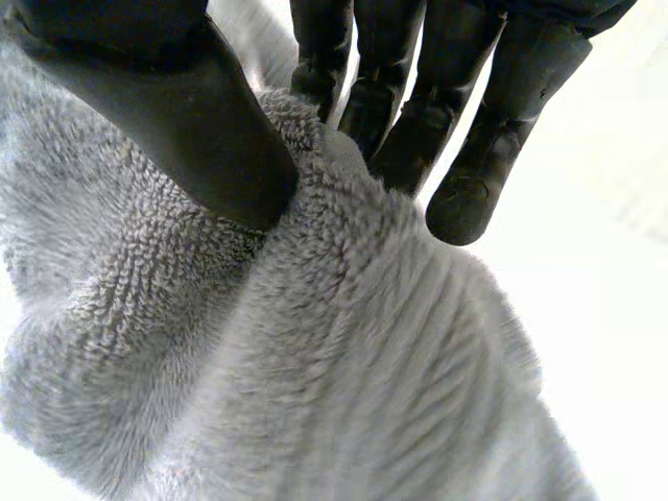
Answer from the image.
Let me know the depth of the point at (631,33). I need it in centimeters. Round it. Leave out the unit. 50
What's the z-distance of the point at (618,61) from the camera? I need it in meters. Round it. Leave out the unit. 0.51
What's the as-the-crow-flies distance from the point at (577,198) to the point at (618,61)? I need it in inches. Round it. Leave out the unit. 7
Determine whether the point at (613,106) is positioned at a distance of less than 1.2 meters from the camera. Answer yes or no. yes
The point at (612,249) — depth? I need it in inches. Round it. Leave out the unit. 19
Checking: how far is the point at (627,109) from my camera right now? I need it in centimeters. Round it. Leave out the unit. 51
